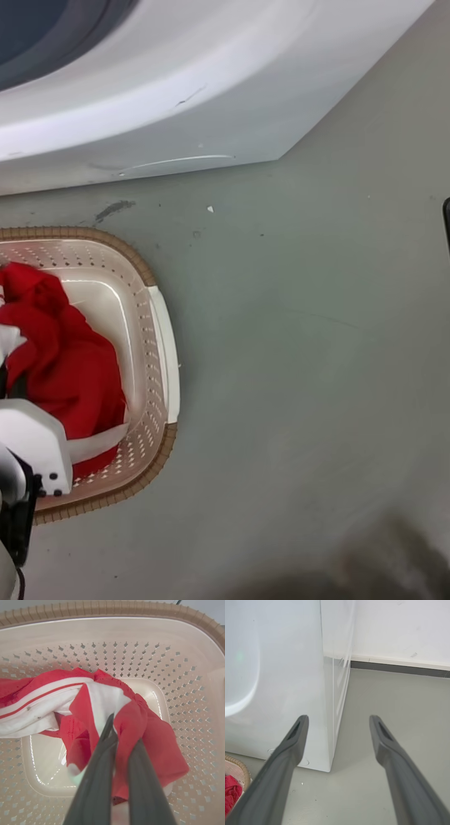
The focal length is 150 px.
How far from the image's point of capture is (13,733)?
0.20 meters

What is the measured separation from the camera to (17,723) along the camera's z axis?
0.20 metres

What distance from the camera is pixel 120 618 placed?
14.0 centimetres

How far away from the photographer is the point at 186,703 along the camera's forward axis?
0.651 feet

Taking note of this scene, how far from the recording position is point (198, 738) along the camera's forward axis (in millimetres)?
184

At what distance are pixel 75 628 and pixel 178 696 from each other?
15.6cm

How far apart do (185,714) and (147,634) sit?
0.384 feet

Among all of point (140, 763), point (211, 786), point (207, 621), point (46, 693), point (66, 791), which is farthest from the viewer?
point (66, 791)

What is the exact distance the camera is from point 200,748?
0.18m

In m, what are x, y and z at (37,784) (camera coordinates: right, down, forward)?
(-0.124, 0.120, 0.264)

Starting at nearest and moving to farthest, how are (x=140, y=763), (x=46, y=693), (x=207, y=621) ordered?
(x=140, y=763) < (x=207, y=621) < (x=46, y=693)

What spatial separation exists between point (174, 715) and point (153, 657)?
9.5 cm

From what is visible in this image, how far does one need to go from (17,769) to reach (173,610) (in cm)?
29.4

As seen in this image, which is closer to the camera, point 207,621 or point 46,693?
point 207,621

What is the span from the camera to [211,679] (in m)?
0.15

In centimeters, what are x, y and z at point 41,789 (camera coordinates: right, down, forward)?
(-11.7, 12.7, 26.3)

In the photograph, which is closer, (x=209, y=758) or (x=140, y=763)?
(x=140, y=763)

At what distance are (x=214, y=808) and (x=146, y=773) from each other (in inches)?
5.61

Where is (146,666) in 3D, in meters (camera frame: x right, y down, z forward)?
(0.049, -0.067, 0.217)

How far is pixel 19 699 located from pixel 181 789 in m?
0.24

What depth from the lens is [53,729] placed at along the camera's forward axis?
227 millimetres

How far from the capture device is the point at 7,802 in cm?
21.3
